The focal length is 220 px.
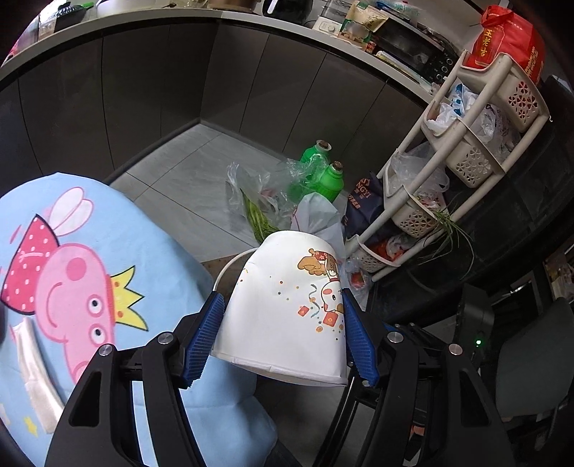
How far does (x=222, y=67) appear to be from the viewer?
2.968 ft

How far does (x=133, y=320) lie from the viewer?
0.149 meters

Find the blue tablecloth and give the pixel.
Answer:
(72,273)

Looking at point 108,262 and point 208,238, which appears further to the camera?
point 208,238

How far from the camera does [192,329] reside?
80mm

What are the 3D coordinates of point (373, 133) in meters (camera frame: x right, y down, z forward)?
(0.452, -0.530, 0.921)

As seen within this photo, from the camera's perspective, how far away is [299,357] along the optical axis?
0.293 ft

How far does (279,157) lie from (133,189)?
834 millimetres

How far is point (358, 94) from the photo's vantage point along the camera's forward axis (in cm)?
80.7

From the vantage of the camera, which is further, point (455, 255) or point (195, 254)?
point (195, 254)

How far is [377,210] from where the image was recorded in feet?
2.588

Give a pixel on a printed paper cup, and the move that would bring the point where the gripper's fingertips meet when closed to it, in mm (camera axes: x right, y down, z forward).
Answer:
(287, 309), offset (3, -2, -26)

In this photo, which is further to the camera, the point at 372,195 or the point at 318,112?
the point at 318,112

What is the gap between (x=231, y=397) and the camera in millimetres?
146

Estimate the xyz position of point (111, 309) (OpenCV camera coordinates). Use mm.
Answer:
(-152, 60, 146)

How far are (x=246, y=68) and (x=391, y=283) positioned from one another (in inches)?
50.30

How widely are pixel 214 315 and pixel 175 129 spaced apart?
1.332m

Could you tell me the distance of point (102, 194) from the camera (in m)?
0.197

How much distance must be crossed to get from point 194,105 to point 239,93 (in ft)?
0.997
